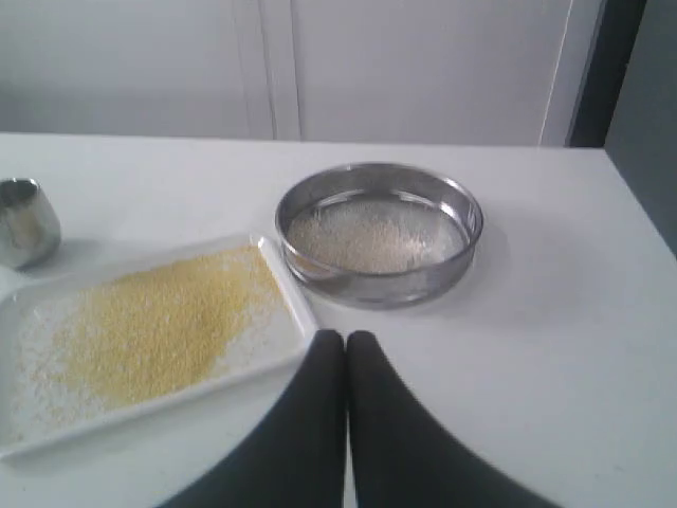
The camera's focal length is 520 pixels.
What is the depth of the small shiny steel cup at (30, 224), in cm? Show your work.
Actual size ≈ 9.2 cm
Endpoints: (30, 179), (30, 265)
Size in the image = 265 - 179 = 86 px
Distance = focal length * actual size / size in the image = 520 * 9.2 / 86 = 55.6 cm
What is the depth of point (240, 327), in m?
0.47
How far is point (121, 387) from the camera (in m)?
0.42
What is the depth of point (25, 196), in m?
0.56
